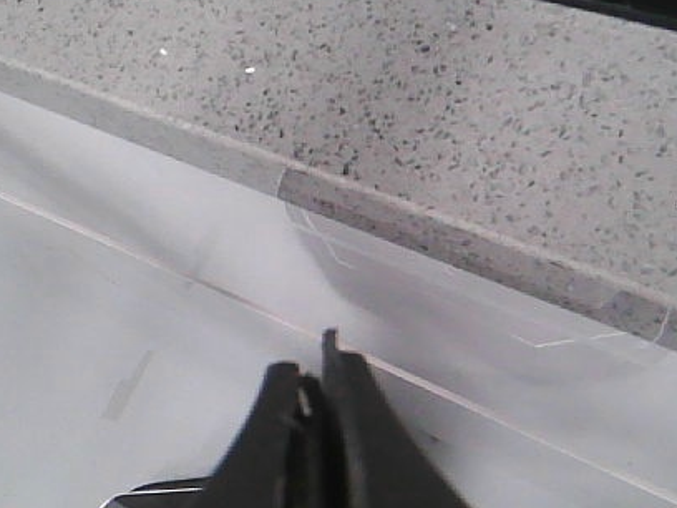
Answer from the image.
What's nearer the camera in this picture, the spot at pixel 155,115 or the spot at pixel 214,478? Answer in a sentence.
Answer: The spot at pixel 155,115 and the spot at pixel 214,478 differ in depth, and the closer of them is the spot at pixel 214,478.
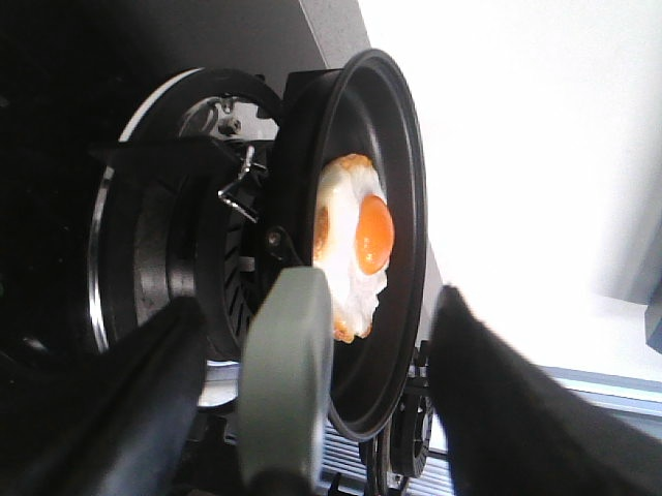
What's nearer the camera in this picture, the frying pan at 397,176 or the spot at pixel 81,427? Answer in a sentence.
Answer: The frying pan at 397,176 and the spot at pixel 81,427 differ in depth, and the closer of them is the spot at pixel 81,427.
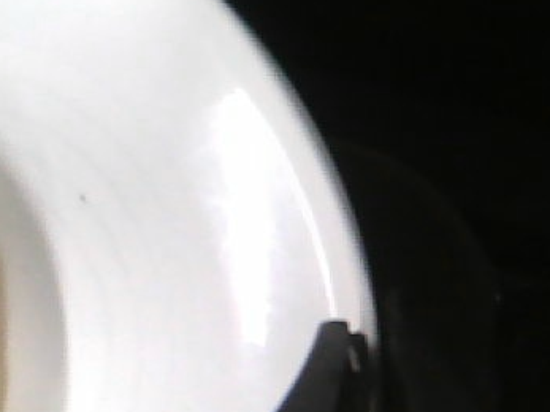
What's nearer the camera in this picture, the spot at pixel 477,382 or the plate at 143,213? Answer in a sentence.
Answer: The spot at pixel 477,382 and the plate at 143,213 differ in depth, and the closer of them is the plate at 143,213.
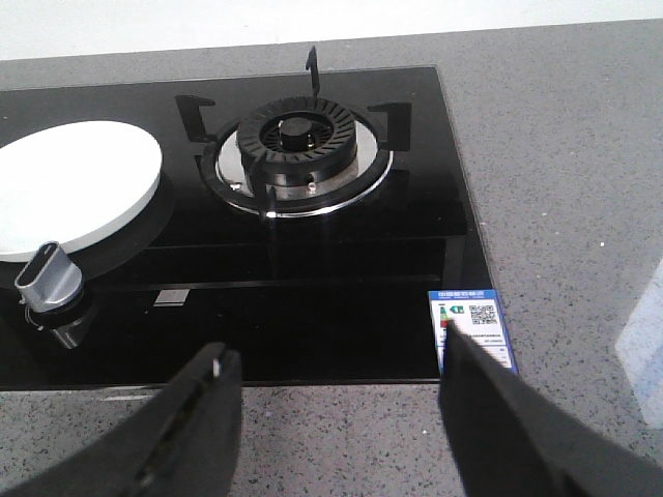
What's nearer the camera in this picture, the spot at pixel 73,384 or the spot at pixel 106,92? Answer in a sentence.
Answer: The spot at pixel 73,384 and the spot at pixel 106,92 differ in depth, and the closer of them is the spot at pixel 73,384.
